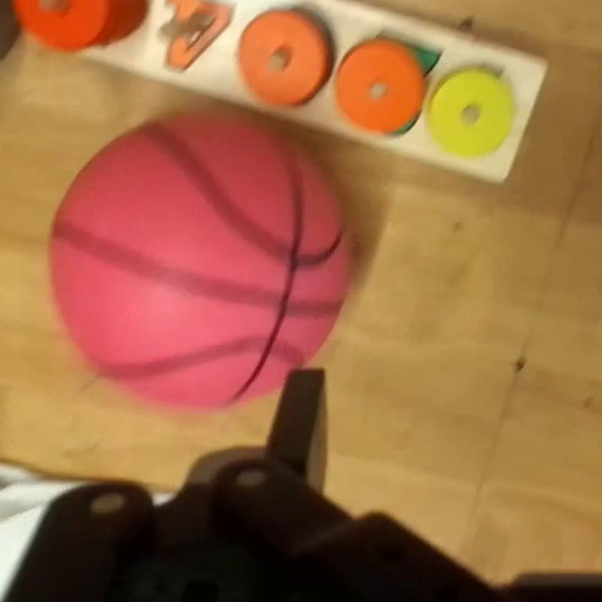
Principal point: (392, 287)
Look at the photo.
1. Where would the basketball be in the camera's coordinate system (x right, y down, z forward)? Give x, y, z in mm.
(-69, -15, 289)
